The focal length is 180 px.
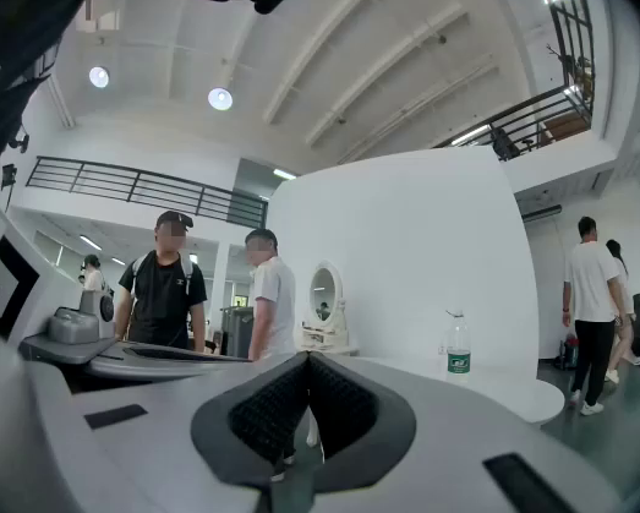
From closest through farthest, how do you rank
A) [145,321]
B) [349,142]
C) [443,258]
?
[145,321] < [443,258] < [349,142]

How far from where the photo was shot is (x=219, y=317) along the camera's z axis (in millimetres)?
2601

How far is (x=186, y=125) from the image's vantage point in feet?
8.077

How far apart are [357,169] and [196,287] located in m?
1.573

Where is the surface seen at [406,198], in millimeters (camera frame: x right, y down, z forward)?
(594, -394, 1178)

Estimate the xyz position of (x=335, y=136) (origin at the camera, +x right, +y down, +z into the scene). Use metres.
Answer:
(0.339, -2.468, 3.434)

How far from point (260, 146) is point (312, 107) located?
1238 mm

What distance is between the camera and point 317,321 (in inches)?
66.47

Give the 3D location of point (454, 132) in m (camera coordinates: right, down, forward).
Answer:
(2.512, -2.305, 2.648)

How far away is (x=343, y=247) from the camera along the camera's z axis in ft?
5.334

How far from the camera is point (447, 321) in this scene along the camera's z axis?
34.13 inches

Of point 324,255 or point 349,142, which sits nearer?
point 324,255

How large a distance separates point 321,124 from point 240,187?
1.957 metres

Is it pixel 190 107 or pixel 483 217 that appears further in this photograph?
pixel 190 107

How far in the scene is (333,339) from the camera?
1460 mm

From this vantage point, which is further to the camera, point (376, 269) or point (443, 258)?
point (376, 269)

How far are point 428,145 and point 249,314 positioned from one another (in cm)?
418.8

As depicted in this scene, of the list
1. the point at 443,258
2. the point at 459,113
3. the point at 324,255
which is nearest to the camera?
the point at 443,258

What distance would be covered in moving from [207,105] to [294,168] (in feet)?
6.696

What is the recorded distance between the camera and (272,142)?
130.45 inches

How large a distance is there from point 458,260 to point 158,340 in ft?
5.392

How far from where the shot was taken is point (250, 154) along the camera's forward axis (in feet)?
10.383

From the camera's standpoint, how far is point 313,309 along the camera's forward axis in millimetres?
1783
